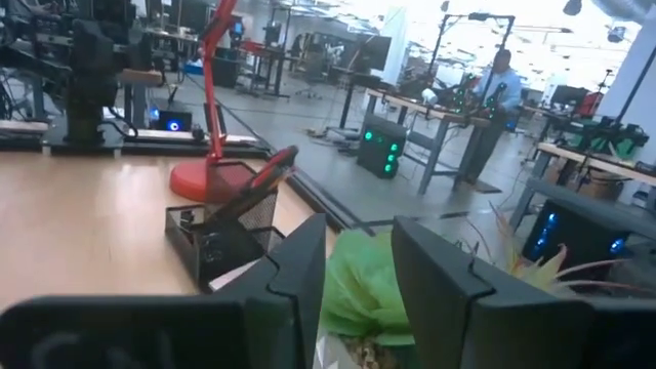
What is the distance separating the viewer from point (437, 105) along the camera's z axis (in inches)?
130.52

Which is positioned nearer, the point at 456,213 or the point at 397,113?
the point at 456,213

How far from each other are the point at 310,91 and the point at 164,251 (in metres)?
4.567

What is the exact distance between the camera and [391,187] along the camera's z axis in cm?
337.5

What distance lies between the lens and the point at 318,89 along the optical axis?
472.7 centimetres

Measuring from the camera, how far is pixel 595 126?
8.657ft

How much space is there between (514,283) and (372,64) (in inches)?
159.61

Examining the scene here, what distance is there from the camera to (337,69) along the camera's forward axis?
457.9 centimetres

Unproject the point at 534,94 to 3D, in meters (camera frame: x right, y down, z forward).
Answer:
(2.480, -1.077, 3.926)

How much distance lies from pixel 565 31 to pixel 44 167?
4.795 metres

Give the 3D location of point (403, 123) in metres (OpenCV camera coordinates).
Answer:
(0.868, -0.696, 3.751)

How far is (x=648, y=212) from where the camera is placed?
244.7cm

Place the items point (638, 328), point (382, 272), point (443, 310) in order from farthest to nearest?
point (382, 272) > point (443, 310) > point (638, 328)

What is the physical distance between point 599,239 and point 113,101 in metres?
2.849

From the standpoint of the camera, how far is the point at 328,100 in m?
4.704

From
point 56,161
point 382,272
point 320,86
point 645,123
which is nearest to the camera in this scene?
point 382,272

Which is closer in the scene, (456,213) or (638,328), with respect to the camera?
(638,328)

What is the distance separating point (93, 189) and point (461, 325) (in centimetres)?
60.0

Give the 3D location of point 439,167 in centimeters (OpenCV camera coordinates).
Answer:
(127.5, -19.9, 375.5)

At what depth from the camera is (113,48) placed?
1.596ft

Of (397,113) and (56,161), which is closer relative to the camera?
(56,161)

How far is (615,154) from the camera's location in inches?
107.29

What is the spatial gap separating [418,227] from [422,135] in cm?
361.5
